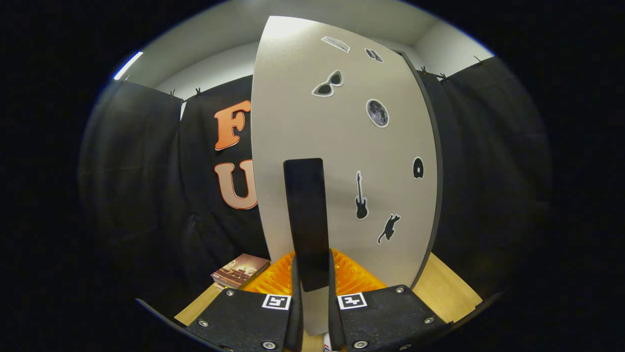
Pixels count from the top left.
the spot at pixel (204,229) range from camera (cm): 87.3
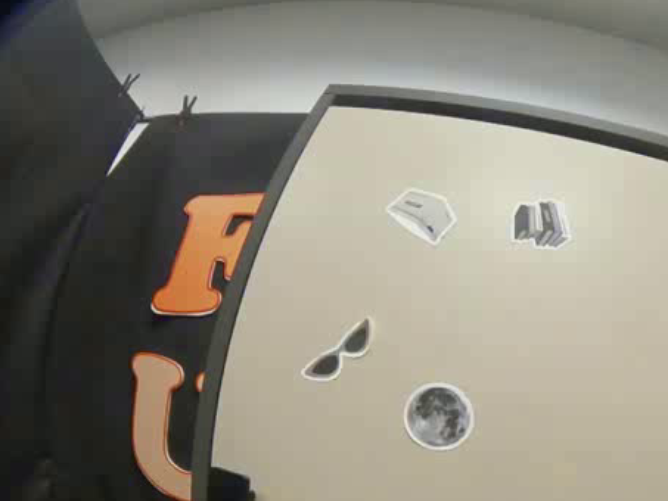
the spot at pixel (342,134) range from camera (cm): 42.3
